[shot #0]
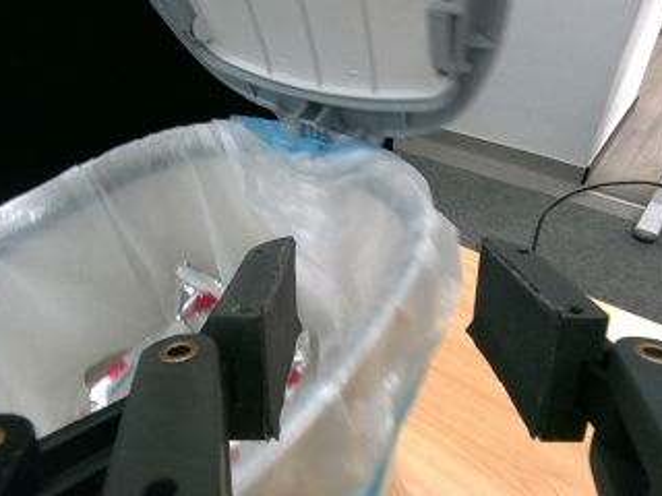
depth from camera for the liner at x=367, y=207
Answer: 22.4 cm
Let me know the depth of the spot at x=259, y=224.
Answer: 26.9 cm
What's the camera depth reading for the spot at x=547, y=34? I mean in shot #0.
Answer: 144.9 cm
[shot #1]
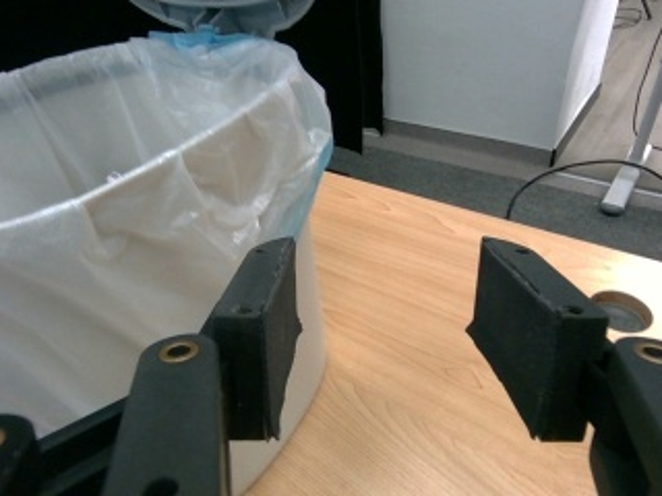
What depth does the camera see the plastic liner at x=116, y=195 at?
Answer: 14.9 cm
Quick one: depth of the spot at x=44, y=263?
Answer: 14.5 cm
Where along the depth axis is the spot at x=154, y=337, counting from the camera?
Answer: 18.6 cm
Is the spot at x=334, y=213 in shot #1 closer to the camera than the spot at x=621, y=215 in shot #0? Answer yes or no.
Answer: Yes
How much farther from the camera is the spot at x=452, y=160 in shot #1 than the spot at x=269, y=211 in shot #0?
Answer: 160.5 cm
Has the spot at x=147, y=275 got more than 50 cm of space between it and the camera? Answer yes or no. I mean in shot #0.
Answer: No
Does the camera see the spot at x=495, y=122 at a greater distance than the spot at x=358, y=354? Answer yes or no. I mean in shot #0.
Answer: Yes
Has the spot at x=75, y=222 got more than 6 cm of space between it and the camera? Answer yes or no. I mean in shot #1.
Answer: Yes
